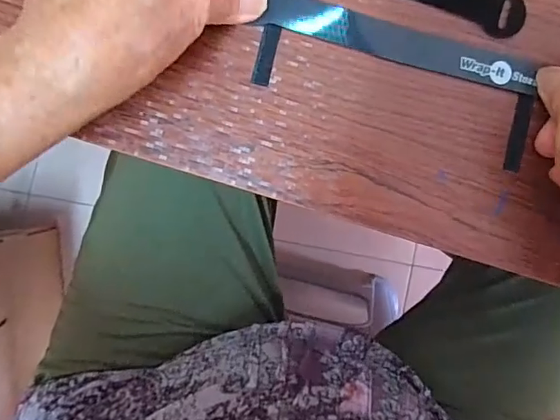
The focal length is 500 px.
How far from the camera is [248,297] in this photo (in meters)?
0.388

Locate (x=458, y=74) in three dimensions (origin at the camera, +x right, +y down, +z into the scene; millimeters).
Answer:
(101, -77, 264)

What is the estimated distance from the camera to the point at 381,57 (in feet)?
0.878

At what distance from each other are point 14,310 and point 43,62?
1.900 ft

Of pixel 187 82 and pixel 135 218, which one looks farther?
pixel 135 218

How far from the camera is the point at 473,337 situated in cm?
41.3

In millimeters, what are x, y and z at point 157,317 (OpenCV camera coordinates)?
(-82, 71, 374)

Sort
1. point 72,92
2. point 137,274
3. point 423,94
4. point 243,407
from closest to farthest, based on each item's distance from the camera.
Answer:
point 72,92, point 423,94, point 243,407, point 137,274

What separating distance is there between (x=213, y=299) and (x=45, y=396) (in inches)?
5.10

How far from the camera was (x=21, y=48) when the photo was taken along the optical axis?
0.197m

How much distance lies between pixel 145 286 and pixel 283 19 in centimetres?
21.3

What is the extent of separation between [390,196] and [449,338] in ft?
0.694

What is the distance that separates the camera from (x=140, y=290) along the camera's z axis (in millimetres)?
378

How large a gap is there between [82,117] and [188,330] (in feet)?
0.653

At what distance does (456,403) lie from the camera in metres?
0.414

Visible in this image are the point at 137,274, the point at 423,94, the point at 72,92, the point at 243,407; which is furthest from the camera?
the point at 137,274

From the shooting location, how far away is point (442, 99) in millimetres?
265

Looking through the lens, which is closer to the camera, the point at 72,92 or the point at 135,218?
the point at 72,92

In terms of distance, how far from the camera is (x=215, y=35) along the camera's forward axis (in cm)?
27.2

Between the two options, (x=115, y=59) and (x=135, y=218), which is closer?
(x=115, y=59)

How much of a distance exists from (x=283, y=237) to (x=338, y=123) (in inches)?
22.83

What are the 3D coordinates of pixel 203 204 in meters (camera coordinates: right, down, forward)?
(-0.052, -0.006, 0.370)

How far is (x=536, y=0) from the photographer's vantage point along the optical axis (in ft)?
0.840
